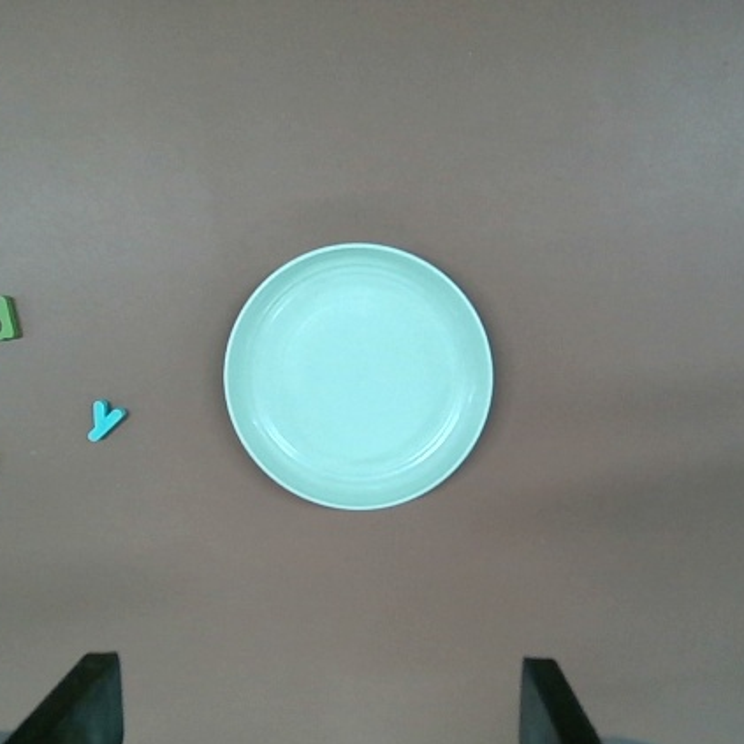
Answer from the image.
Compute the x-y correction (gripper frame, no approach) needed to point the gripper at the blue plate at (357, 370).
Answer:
The gripper should go 0.3 centimeters right and 5.9 centimeters up.
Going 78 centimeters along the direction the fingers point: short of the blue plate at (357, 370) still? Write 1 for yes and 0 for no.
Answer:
0
